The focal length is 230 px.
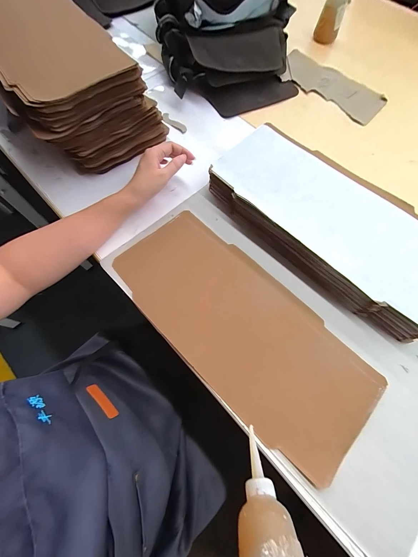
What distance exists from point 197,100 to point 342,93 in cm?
36.9

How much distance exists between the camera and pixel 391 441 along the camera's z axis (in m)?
0.304

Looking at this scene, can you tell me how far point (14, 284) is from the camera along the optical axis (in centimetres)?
31.9

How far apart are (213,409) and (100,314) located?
3.098 feet

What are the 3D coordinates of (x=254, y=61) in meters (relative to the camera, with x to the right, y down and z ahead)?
(0.108, -0.514, 0.539)

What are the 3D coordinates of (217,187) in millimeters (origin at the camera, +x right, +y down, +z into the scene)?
(16, -174, 435)

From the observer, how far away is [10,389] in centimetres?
24.2

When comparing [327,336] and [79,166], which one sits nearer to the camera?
[327,336]

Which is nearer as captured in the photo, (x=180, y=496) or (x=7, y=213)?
(x=180, y=496)

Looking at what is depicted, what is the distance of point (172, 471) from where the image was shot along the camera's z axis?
0.365 metres

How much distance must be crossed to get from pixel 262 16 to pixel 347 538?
1.007 meters

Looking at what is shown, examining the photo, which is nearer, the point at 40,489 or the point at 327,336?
the point at 40,489

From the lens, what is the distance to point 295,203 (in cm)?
39.6

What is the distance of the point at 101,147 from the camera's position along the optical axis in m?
0.421

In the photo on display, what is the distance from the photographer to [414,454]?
296mm

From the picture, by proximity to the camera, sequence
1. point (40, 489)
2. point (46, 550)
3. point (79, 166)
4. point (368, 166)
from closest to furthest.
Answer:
point (46, 550) → point (40, 489) → point (79, 166) → point (368, 166)

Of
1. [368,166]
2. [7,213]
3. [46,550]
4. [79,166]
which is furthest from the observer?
[7,213]

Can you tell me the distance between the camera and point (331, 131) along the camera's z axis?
1.725ft

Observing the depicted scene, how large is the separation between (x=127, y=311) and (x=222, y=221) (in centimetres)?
95.2

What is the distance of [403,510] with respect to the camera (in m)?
0.274

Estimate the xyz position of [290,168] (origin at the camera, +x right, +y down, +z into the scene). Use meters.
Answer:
(0.150, -0.201, 0.415)

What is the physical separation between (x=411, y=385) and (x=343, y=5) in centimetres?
93.4

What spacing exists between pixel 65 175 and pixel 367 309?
592 millimetres
